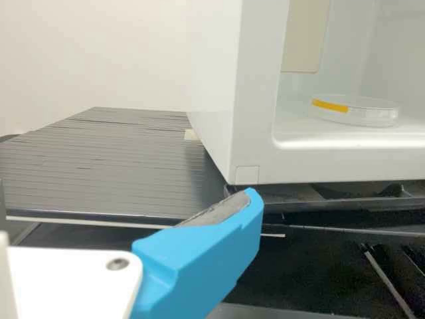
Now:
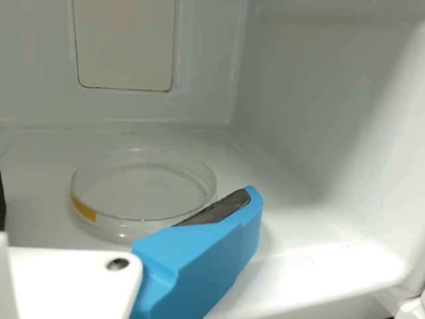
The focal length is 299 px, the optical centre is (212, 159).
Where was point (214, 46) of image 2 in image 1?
[353, 38]
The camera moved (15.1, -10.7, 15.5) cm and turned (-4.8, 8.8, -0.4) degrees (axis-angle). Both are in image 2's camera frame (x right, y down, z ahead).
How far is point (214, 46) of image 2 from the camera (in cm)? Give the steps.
Match in image 1: (353, 38)
Lens distortion: small
With the camera's turn undone = (353, 38) rotated by (4.8, -8.8, 0.4) degrees = (305, 17)
Shift in x = 305 − 214 = 91 px
Pixels from centre = 305 − 212 = 93 px
Depth = (focal length × move right − pixels from centre × move ahead) / shift = (299 × 15.1 − 93 × 15.5) / 91 = (4514.9 − 1441.5) / 91 = 3073.4 / 91 = 33.8 cm
